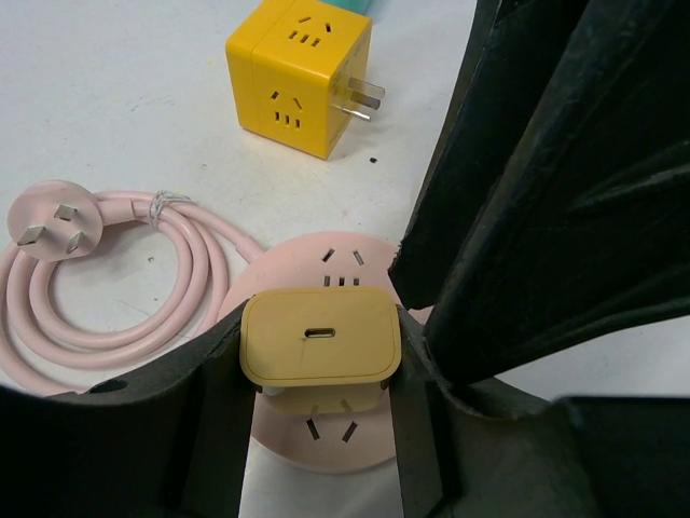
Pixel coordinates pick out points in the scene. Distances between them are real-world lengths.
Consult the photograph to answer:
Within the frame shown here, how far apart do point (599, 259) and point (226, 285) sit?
17.2 centimetres

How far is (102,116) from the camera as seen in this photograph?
256mm

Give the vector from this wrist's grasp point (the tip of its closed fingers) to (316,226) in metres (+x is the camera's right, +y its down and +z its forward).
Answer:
(-0.009, -0.037, 0.081)

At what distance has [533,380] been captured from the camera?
19.8 cm

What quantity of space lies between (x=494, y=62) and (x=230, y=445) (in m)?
0.11

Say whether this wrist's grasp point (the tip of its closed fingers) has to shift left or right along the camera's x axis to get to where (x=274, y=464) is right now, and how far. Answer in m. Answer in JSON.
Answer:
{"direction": "left", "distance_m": 0.023}

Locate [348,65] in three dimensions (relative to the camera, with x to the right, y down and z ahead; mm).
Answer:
(3, -102, 219)

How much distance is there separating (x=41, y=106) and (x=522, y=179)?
299 mm

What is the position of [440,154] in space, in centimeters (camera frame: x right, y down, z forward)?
(2.2, -2.4, 9.6)

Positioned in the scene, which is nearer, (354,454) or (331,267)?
(354,454)

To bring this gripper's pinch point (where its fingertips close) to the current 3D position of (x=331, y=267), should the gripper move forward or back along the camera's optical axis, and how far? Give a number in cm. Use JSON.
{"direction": "forward", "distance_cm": 3.7}

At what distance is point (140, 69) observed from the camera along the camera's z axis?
27.8cm

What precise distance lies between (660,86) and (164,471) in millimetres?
92

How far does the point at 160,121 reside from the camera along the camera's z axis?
0.844ft

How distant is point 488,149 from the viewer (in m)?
0.09

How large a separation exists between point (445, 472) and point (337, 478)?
12.5 centimetres

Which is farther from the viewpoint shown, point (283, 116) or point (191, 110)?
point (191, 110)

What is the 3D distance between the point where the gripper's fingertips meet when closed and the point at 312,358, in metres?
0.04

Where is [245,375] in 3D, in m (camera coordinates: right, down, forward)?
(-0.025, 0.029, 0.108)

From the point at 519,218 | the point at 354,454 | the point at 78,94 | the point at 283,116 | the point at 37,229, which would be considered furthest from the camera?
the point at 78,94

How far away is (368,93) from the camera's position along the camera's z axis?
237mm

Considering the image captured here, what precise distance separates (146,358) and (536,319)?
173mm

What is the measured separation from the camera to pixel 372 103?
0.24m

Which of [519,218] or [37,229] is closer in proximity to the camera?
[519,218]

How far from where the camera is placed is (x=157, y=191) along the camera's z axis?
23.3 cm

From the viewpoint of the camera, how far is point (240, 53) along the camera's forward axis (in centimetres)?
20.9

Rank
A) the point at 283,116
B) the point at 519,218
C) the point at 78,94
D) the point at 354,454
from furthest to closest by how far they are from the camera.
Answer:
the point at 78,94 > the point at 283,116 > the point at 354,454 > the point at 519,218
